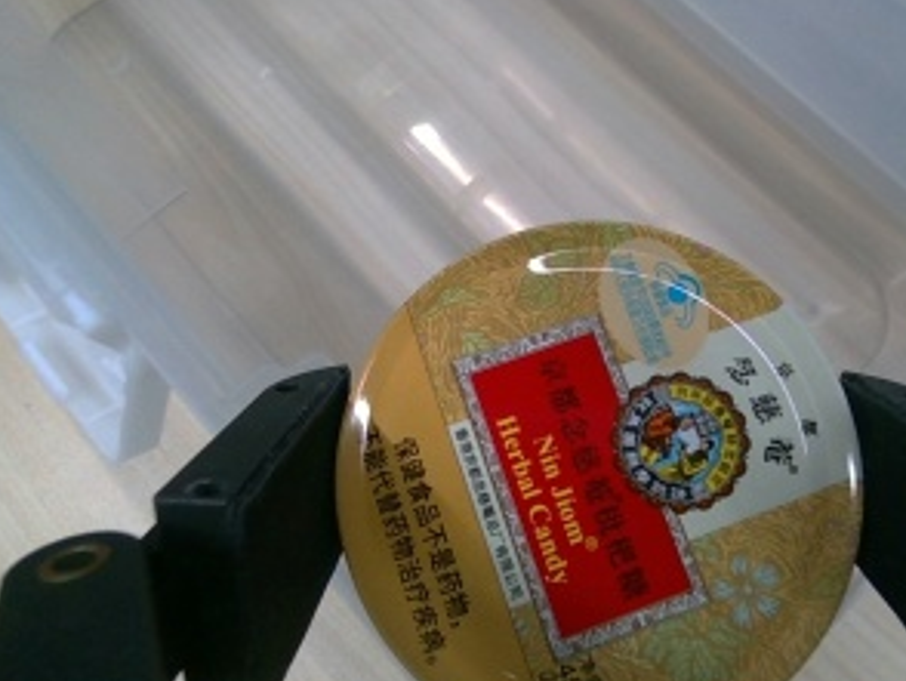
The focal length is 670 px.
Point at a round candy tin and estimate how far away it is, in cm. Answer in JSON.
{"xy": [599, 491], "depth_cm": 7.5}
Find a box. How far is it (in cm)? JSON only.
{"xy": [232, 155], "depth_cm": 24.9}
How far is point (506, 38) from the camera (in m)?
0.264
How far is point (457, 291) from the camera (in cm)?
8.0
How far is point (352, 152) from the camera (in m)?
0.250
